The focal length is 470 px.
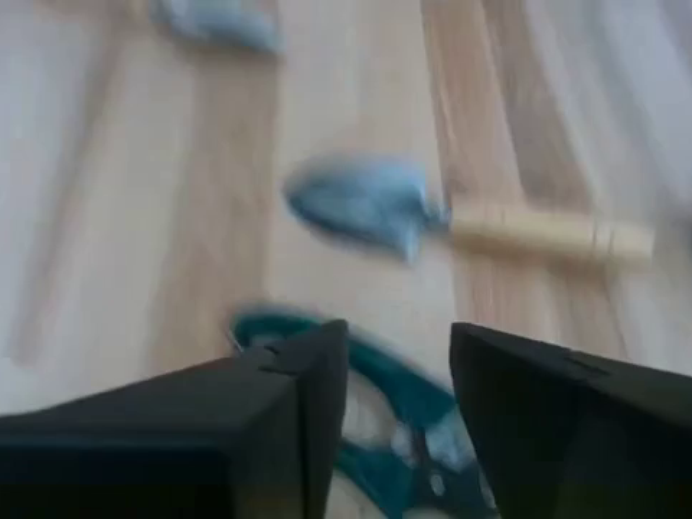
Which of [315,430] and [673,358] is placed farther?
[673,358]

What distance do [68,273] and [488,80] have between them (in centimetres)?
25.0

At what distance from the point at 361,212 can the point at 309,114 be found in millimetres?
70

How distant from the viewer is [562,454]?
0.205 ft

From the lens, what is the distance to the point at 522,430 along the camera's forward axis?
0.072 meters

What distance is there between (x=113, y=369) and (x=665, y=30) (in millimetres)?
398

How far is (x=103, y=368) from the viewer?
0.624 ft

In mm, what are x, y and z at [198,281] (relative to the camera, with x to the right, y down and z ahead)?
(-66, 10, 210)

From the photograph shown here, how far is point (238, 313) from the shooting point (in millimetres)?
205

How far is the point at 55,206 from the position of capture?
0.223 m

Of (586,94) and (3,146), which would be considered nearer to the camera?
(3,146)

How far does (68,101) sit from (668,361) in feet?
1.065

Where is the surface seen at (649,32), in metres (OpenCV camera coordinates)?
(0.210, -0.157, 0.318)

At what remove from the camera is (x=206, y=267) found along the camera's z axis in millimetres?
214

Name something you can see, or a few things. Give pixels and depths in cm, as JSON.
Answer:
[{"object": "teal-handled metal pruners", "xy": [423, 397], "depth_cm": 19.0}]

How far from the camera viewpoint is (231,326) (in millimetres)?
202

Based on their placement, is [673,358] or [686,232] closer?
[673,358]

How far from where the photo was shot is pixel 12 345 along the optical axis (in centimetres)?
19.2
